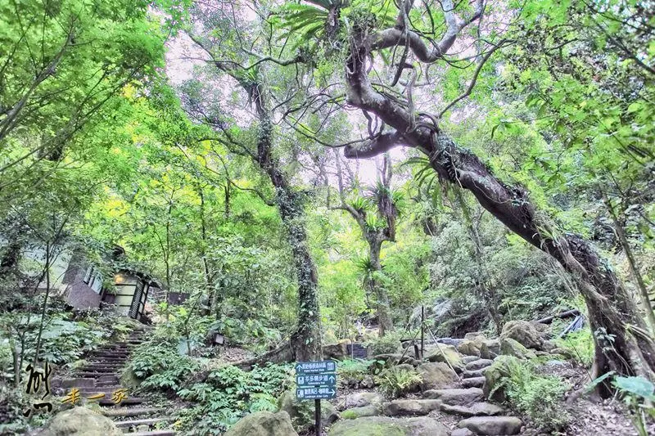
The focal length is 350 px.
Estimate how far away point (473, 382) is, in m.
5.938
